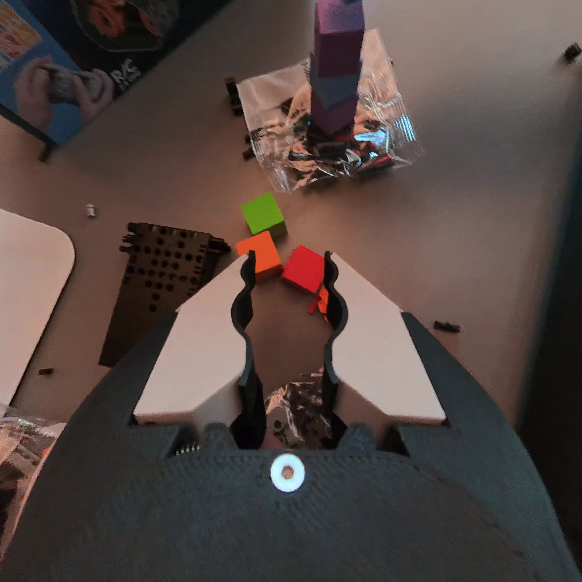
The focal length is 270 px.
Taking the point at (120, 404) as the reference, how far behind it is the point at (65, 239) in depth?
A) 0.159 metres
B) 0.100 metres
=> A)
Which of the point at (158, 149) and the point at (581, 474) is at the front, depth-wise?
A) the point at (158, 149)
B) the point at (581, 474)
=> B)
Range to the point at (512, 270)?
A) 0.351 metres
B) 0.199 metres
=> B)
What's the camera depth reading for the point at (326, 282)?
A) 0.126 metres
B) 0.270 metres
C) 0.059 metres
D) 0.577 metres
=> A)
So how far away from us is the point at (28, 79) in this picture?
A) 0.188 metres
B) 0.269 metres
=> A)
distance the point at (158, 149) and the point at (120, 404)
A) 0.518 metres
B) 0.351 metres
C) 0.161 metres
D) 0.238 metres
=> D)
